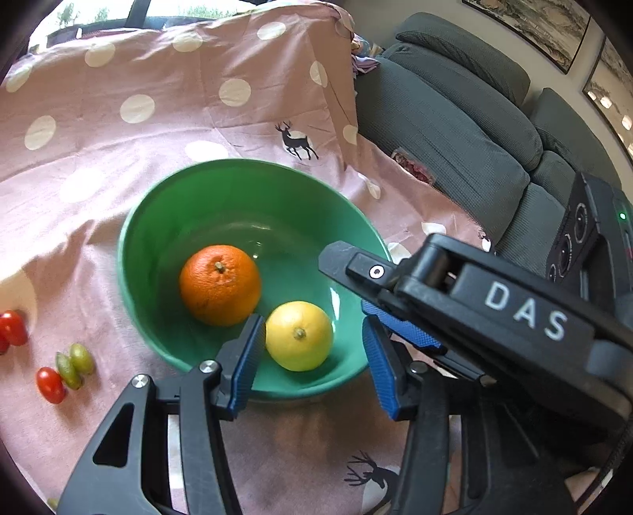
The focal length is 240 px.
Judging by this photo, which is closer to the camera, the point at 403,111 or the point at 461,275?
the point at 461,275

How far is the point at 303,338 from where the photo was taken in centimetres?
13.8

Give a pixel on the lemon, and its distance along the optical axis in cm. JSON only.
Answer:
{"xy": [299, 336], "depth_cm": 13.8}

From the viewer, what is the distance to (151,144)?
264mm

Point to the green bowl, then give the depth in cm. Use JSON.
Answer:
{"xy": [158, 221], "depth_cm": 15.4}

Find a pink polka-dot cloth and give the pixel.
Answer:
(118, 158)

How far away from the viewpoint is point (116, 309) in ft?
0.389

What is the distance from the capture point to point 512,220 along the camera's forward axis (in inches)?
19.83

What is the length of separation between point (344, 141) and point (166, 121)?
37.4 centimetres

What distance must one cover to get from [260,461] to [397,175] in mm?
546

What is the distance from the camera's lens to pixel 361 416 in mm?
164

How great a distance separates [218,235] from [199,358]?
0.117 metres

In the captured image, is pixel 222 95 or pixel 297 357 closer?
pixel 297 357

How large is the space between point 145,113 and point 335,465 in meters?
0.512

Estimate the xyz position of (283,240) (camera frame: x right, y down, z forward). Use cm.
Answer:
(-3.4, -1.9, 24.4)

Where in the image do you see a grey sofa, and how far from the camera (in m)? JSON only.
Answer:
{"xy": [454, 118], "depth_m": 0.521}

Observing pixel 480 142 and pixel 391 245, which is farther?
pixel 480 142

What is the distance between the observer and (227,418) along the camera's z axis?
6.2 centimetres

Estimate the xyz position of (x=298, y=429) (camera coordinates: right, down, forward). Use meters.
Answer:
(-0.013, 0.118, 0.139)

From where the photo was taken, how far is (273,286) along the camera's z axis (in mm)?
216

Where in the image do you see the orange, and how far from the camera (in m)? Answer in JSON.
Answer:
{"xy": [220, 285], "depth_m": 0.147}

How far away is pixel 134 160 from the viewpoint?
23.5 cm
